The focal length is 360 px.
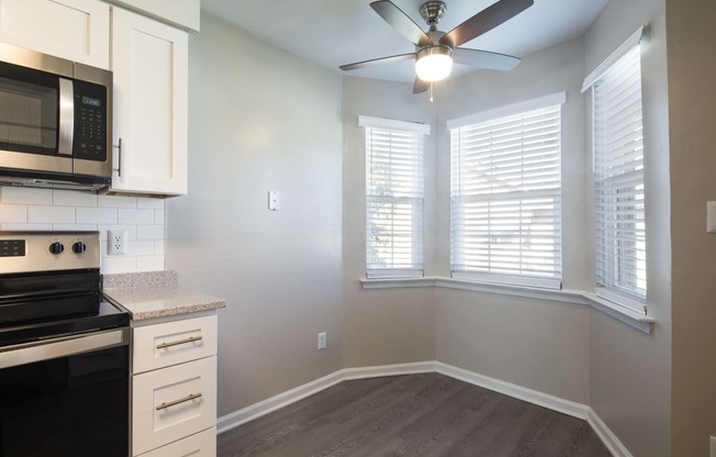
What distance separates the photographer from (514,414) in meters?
2.36

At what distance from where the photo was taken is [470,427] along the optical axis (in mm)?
2199

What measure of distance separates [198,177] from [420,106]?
1922 mm

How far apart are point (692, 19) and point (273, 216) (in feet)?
7.51

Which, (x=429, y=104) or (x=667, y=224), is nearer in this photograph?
(x=667, y=224)

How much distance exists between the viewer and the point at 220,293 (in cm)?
215

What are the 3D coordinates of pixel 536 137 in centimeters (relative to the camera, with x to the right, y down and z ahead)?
(127, -64, 255)

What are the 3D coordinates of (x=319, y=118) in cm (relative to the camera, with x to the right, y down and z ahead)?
(-29, -83, 271)

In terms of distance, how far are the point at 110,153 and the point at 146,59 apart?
488 millimetres

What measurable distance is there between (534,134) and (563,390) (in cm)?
175

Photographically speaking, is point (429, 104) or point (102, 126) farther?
point (429, 104)

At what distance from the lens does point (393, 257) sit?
3.00 m

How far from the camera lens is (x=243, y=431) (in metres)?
2.14

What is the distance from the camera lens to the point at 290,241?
2520 millimetres

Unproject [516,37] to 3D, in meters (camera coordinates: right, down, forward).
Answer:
(1.03, -1.24, 2.33)

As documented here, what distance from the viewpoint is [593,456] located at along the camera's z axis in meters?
1.92

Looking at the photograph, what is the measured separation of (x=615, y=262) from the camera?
80.8 inches

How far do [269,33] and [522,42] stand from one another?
166cm

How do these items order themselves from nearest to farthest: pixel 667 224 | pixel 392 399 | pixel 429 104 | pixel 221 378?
pixel 667 224, pixel 221 378, pixel 392 399, pixel 429 104

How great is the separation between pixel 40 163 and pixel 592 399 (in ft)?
10.0

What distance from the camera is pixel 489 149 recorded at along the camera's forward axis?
279 centimetres

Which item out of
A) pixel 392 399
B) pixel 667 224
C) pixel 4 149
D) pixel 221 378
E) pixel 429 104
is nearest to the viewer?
pixel 4 149

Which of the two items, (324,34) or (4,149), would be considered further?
(324,34)
